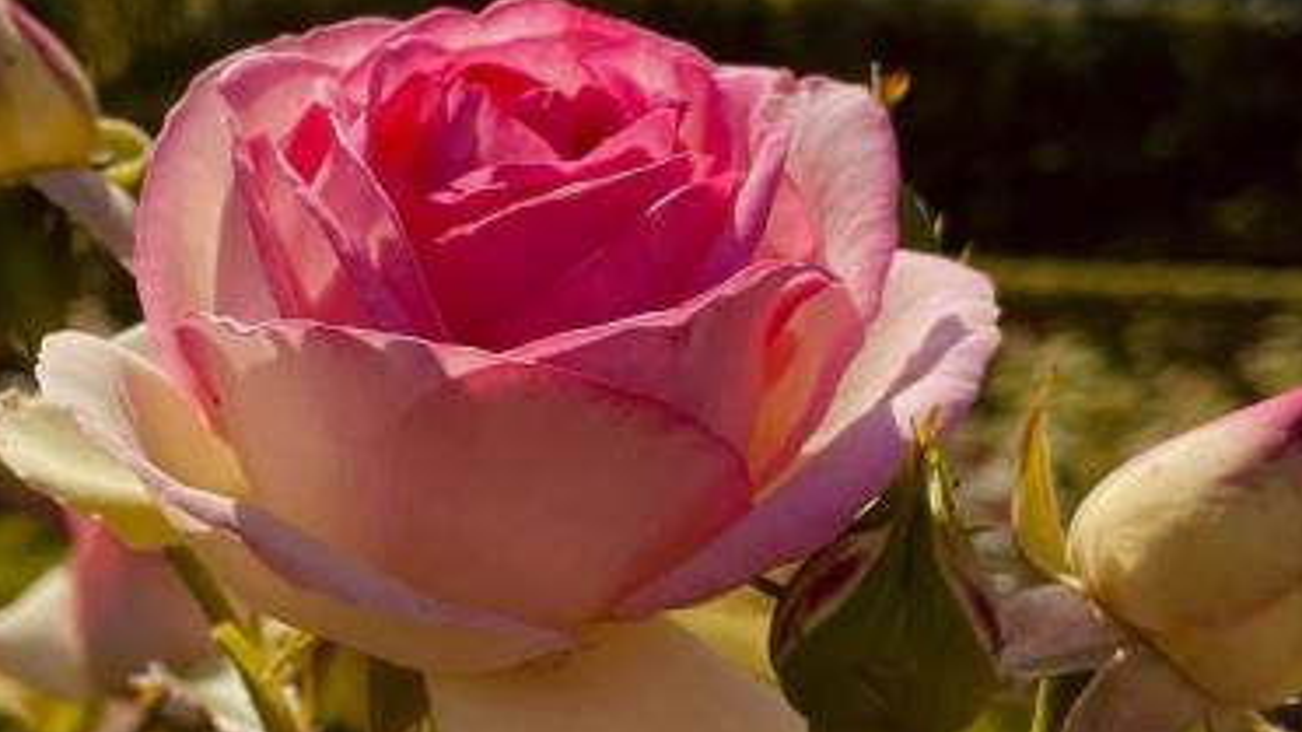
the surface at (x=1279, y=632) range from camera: 0.335 m
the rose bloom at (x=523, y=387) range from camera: 0.326 m
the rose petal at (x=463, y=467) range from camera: 0.328 m
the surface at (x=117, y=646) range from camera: 0.372 m
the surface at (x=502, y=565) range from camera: 0.330 m
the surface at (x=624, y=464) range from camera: 0.327 m
